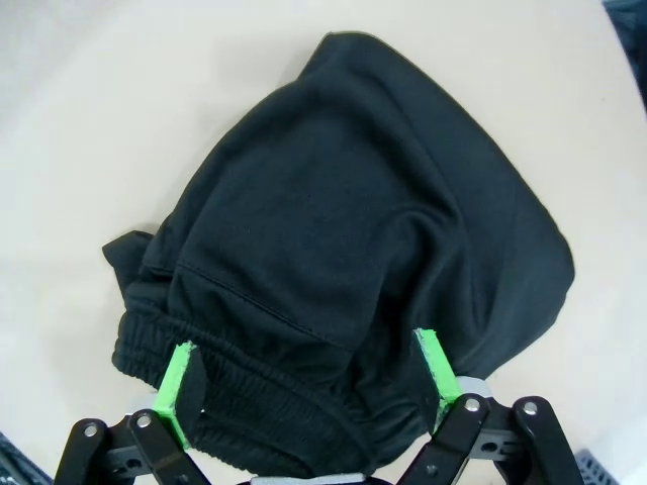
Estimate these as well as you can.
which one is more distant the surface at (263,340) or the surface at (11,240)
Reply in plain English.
The surface at (11,240) is the farther one.

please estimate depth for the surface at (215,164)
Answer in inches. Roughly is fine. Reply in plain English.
Around 5 inches.

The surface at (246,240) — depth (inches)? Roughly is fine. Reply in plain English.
Approximately 5 inches.

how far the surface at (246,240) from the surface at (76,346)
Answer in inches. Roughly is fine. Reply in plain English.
Roughly 6 inches.

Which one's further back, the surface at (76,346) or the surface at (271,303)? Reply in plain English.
the surface at (76,346)

